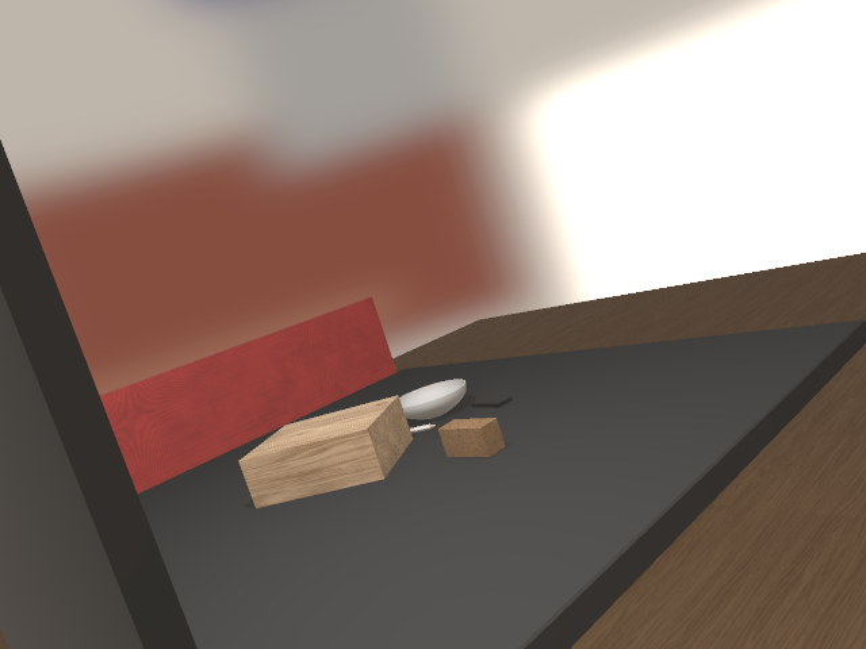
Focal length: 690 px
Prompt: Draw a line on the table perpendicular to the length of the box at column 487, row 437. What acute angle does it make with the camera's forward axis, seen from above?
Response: roughly 45°

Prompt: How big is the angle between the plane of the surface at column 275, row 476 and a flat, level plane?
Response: roughly 90°

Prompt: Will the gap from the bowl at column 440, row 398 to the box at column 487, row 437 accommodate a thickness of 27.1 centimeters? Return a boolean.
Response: false

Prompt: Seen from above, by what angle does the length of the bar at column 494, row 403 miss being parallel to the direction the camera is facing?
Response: roughly 35°

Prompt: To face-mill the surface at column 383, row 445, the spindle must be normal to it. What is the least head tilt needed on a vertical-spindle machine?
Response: roughly 90°

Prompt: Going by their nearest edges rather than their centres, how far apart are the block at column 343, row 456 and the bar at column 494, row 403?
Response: roughly 12.4 centimeters

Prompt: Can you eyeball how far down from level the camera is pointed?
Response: roughly 6°

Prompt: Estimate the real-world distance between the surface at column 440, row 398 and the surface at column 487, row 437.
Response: roughly 24.0 centimeters

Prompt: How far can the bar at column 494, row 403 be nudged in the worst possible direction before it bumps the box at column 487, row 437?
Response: roughly 15.2 centimeters

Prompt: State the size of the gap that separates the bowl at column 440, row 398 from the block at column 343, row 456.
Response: roughly 5.0 centimeters

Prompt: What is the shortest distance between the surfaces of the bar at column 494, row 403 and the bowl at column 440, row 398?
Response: roughly 1.8 centimeters

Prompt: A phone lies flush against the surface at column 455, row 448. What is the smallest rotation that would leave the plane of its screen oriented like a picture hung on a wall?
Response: roughly 0°

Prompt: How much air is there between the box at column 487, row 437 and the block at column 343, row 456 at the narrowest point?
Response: roughly 8.1 centimeters

